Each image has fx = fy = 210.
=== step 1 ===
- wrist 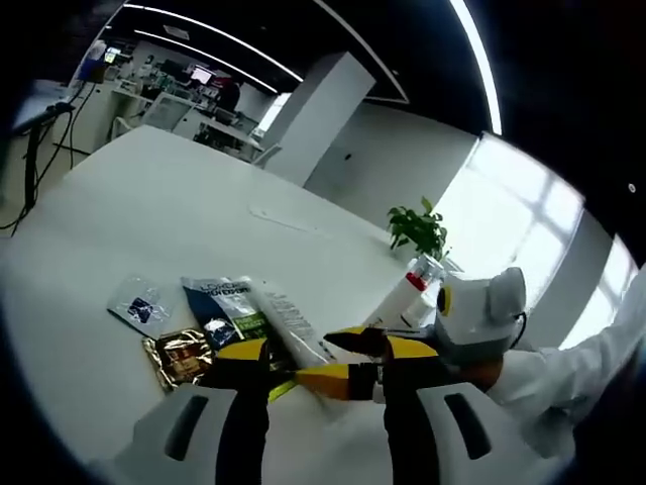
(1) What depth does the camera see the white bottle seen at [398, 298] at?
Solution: It's about 30.5 cm away.
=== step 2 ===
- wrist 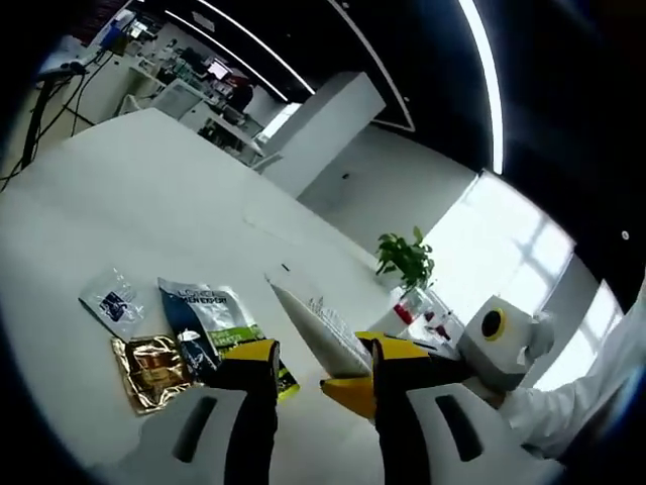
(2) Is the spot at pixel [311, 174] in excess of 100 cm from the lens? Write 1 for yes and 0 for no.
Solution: 1
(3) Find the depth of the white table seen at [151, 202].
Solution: Maybe 24.2 cm.
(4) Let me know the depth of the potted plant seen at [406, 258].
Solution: Estimated at 102.3 cm.
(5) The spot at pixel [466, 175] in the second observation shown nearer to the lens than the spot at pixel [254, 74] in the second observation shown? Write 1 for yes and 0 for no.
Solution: 1
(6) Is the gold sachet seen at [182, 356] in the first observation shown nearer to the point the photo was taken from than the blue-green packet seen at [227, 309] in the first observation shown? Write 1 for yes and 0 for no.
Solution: 1
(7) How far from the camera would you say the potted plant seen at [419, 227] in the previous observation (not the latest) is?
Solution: Roughly 100.8 cm.
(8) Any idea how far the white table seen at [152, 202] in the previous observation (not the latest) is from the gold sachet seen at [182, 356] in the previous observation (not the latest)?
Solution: Estimated: 27.6 cm.
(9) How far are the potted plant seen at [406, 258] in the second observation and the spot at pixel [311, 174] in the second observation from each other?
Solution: That's roughly 244.3 cm.
